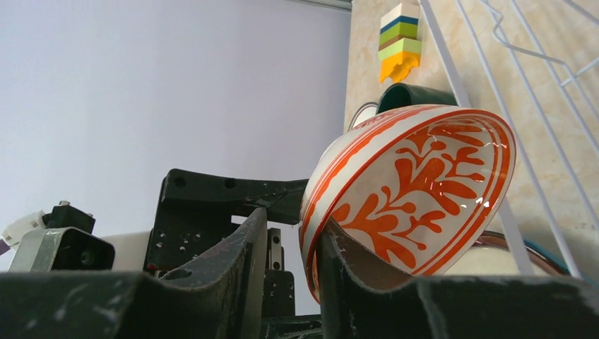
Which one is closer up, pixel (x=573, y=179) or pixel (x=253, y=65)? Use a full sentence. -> In the comparison between pixel (x=573, y=179) and pixel (x=253, y=65), the closer to the camera is pixel (x=573, y=179).
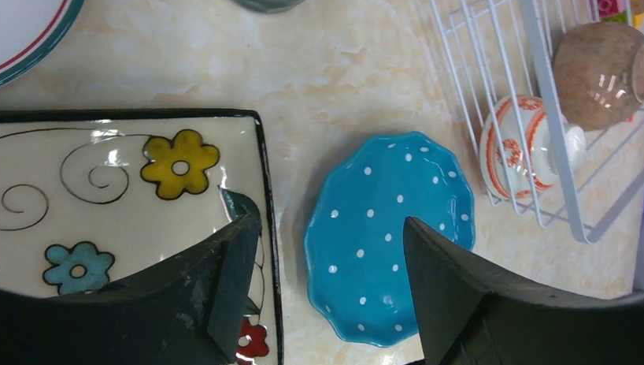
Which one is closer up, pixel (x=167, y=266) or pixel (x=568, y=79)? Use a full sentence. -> In the comparison between pixel (x=167, y=266) and pixel (x=568, y=79), the closer to the camera is pixel (x=167, y=266).
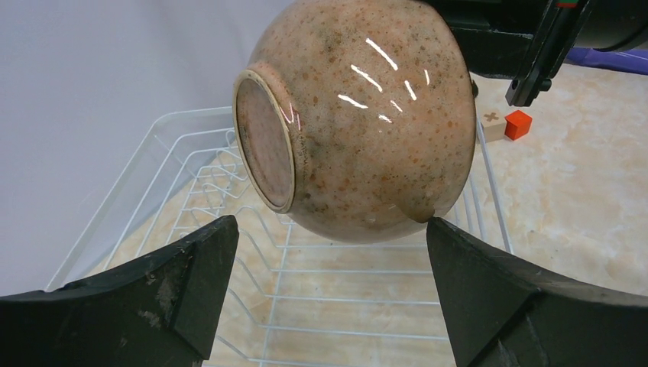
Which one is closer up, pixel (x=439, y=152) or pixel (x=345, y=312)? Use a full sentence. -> In the comparison between pixel (x=439, y=152) and pixel (x=345, y=312), the closer to the camera is pixel (x=439, y=152).
